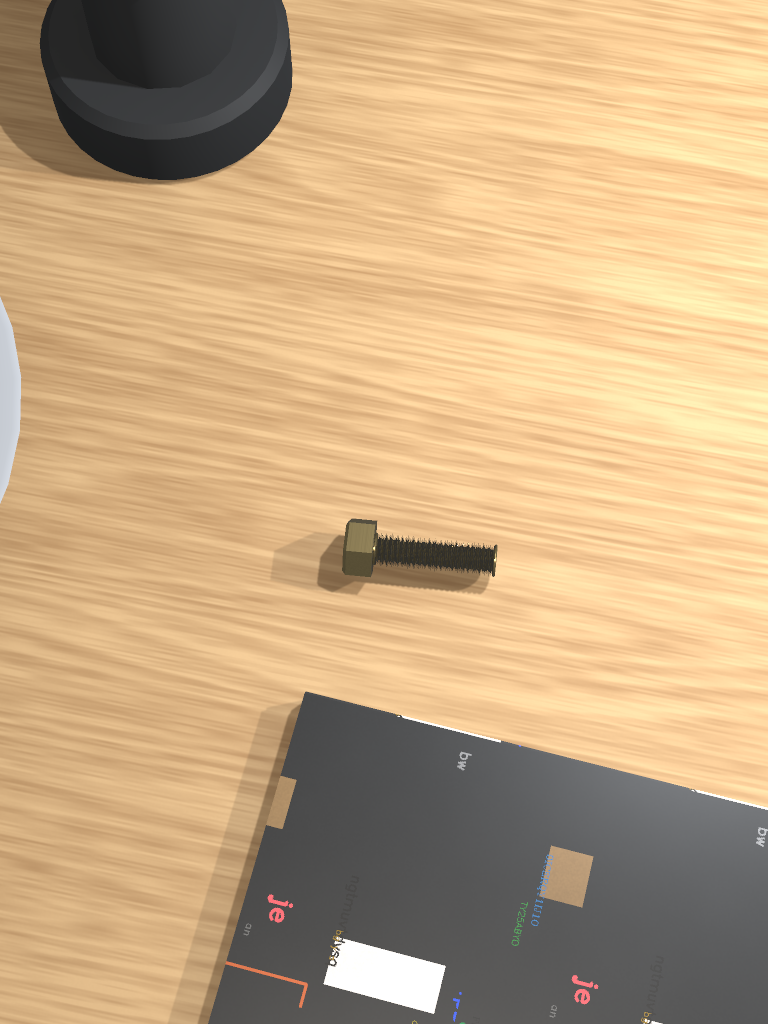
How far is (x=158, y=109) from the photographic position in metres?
0.673

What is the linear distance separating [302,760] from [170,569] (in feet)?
0.290

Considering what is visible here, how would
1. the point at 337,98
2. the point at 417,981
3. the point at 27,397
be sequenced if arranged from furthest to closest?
the point at 337,98, the point at 27,397, the point at 417,981

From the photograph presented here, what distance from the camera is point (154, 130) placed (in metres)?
0.671

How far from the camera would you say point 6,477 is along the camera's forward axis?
2.069 feet

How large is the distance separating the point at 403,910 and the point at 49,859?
0.395 ft

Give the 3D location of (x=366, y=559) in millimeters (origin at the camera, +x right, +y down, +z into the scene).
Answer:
(-6, 17, 621)

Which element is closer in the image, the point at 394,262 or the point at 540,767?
the point at 540,767

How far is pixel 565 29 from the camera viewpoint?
0.729 metres

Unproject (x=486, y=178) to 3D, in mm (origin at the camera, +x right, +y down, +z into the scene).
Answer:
(40, -131, 701)

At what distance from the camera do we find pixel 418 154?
70.6cm

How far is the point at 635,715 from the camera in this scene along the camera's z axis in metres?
0.616

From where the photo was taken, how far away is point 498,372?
0.668m

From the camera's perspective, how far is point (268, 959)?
574mm

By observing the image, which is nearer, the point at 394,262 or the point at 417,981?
the point at 417,981

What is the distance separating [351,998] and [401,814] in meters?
0.062

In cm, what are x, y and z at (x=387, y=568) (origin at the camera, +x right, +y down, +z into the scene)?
(0.1, 2.0, 63.7)

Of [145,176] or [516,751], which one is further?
[145,176]

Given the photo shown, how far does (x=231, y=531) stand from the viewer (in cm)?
64.3

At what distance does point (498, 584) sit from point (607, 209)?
0.533 feet

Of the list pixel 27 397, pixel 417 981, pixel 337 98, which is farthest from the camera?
pixel 337 98

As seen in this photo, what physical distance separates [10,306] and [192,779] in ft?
0.654

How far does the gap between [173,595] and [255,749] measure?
6.4 centimetres
